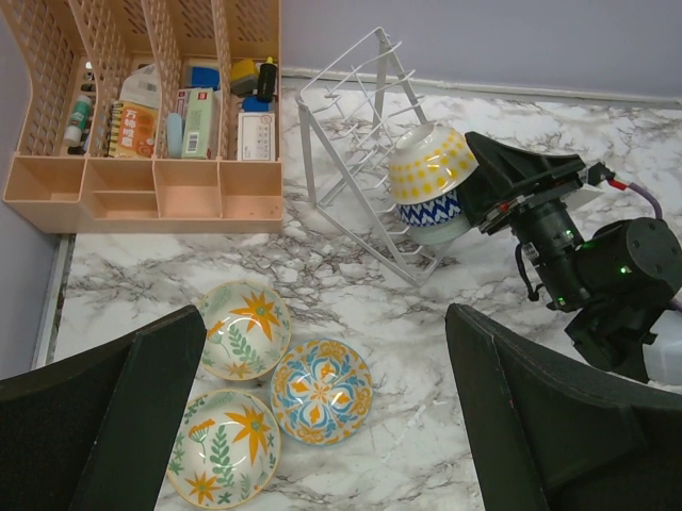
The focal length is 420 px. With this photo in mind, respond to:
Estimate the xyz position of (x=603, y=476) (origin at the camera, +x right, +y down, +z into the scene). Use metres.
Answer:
(0.038, 0.032, 0.061)

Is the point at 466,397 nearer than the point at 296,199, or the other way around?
the point at 466,397

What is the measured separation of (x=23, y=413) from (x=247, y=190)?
1.839 feet

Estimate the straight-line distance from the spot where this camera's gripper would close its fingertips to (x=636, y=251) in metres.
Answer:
0.315

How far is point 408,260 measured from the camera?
625mm

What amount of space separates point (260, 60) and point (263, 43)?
3.0 cm

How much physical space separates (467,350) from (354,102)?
0.669m

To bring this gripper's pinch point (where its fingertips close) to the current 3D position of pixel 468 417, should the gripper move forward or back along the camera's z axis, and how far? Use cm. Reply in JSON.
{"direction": "back", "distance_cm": 2.4}

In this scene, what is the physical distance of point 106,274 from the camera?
0.554 metres

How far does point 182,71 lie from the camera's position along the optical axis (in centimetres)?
66.6

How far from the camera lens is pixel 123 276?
1.825 feet

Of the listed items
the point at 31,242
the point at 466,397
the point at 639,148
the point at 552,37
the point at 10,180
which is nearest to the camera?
the point at 466,397

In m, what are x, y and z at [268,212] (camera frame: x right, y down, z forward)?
(-0.113, -0.072, 0.616)

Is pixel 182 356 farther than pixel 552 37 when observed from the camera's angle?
No

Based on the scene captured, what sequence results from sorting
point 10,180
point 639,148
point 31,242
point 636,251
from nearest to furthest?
point 636,251 → point 10,180 → point 31,242 → point 639,148

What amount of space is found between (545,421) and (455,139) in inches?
17.21

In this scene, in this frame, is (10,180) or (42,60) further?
(42,60)

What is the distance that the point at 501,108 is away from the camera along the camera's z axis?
30.09 inches

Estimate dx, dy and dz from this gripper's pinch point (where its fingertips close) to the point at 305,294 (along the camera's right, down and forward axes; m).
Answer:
(-0.048, 0.028, 0.434)

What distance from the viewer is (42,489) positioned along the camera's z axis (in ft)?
0.235

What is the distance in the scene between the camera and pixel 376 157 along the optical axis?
68.6 cm

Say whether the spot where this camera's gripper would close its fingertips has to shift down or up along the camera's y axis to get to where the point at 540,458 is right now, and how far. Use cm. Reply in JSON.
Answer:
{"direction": "down", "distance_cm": 1.9}

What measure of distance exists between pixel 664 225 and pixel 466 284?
289 mm

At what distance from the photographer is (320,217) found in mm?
630

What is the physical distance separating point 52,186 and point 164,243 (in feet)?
0.536

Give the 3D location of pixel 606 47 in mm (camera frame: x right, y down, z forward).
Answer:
(455, -372, 717)

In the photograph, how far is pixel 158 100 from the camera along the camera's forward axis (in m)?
0.633
